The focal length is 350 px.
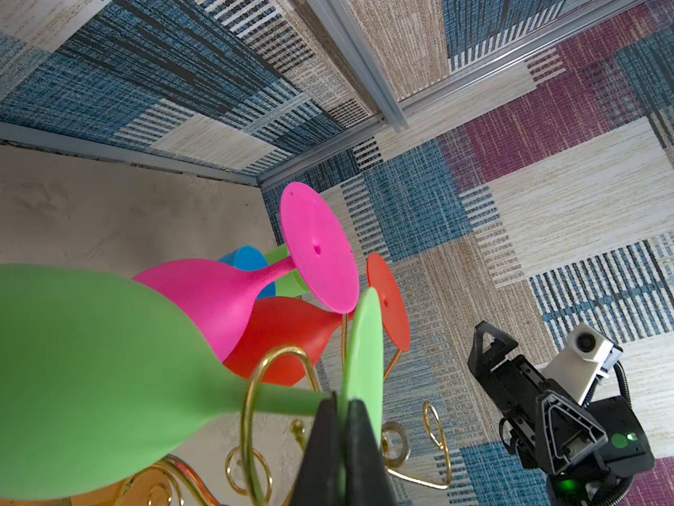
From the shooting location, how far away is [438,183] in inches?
31.00

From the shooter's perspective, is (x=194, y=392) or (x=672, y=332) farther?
(x=672, y=332)

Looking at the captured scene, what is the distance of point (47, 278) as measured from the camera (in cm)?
13.3

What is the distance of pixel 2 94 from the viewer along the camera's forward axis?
0.383 metres

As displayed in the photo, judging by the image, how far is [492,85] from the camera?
0.732 meters

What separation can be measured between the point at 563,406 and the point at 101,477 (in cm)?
37.7

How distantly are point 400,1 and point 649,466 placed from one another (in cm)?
60.9

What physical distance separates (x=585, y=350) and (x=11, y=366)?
48.6cm

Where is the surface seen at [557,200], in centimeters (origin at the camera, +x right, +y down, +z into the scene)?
(44.7, -10.2, 70.4)

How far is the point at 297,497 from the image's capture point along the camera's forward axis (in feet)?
0.218

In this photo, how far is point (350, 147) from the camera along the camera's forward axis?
33.31 inches

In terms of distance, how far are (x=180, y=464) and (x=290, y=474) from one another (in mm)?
439

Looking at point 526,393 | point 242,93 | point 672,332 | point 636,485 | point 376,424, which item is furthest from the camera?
point 636,485

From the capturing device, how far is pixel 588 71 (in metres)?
0.668

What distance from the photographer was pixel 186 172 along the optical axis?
67.1 cm

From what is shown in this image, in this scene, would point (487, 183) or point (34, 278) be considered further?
point (487, 183)

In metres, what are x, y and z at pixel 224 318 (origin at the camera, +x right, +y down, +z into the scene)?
(-0.070, 0.036, 0.227)

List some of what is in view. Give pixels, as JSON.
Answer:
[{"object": "green wine glass", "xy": [21, 377]}]
